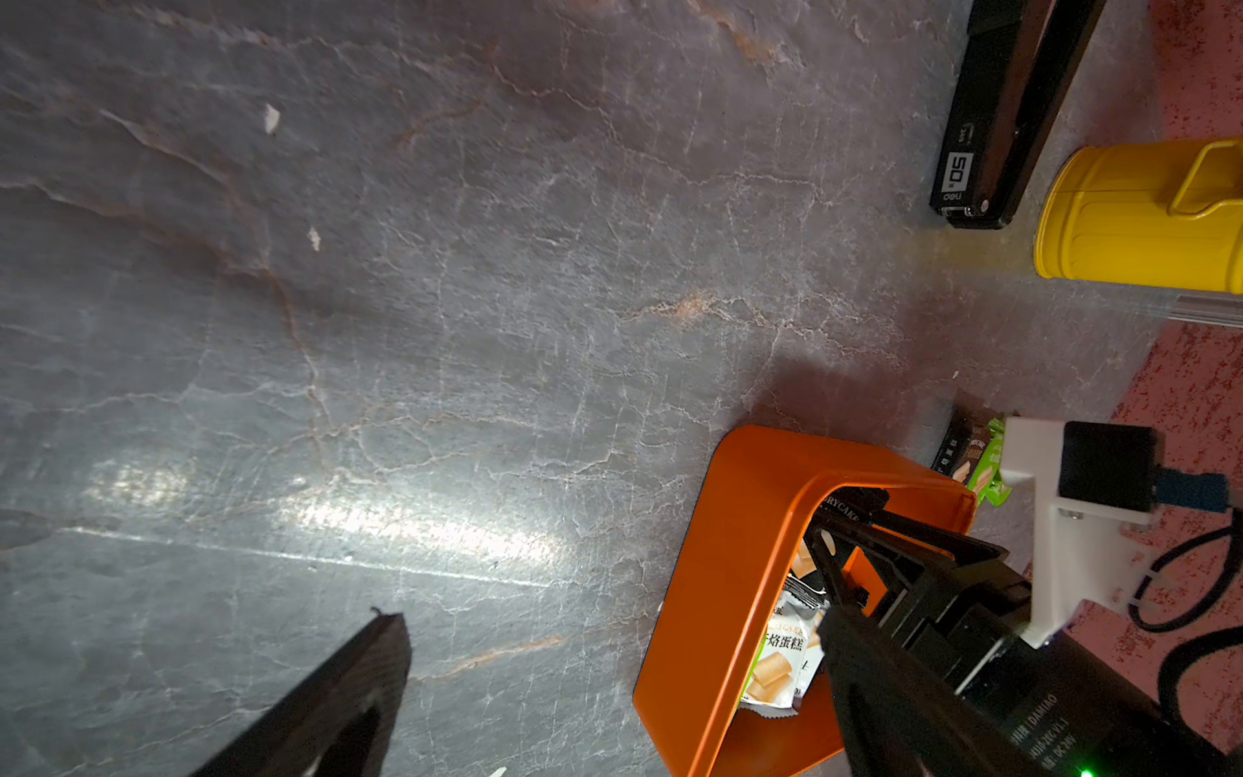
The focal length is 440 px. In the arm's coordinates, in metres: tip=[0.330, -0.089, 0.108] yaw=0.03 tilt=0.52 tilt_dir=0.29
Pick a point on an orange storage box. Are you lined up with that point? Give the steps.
Orange storage box: pixel (774, 471)
Where the gripper would land: (499, 446)
Error right in the image ~ 0.119 m
Error up in the image ~ -0.027 m
Image right, in the arm's axes = (cos(yaw), sin(yaw)) = (cos(0.03), sin(0.03)) = (1.000, 0.030)
Image up, in the arm's axes = (-sin(yaw), cos(yaw)) = (-0.030, 1.000)
Move = error right * image right + error up * image up = 0.119 * (1.000, 0.030) + (-0.027) * (-0.030, 1.000) = (0.120, -0.023) m
Target = tip + move = (0.330, -0.089) + (0.120, -0.023) = (0.450, -0.112) m
Length of the move = sqrt(0.120**2 + (-0.023)**2) = 0.122 m
Lined up (within 0.02 m)? 0.122 >= 0.02, so no
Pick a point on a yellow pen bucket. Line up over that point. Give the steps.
Yellow pen bucket: pixel (1133, 208)
Where the gripper would land: (499, 446)
Error right in the image ~ 0.412 m
Error up in the image ~ 0.085 m
Image right, in the arm's axes = (cos(yaw), sin(yaw)) = (cos(0.03), sin(0.03)) = (1.000, 0.030)
Image up, in the arm's axes = (-sin(yaw), cos(yaw)) = (-0.030, 1.000)
Move = error right * image right + error up * image up = 0.412 * (1.000, 0.030) + 0.085 * (-0.030, 1.000) = (0.409, 0.097) m
Target = tip + move = (0.330, -0.089) + (0.409, 0.097) = (0.739, 0.008) m
Length of the move = sqrt(0.409**2 + 0.097**2) = 0.420 m
Lined up before moving (within 0.02 m)? 0.420 >= 0.02, so no
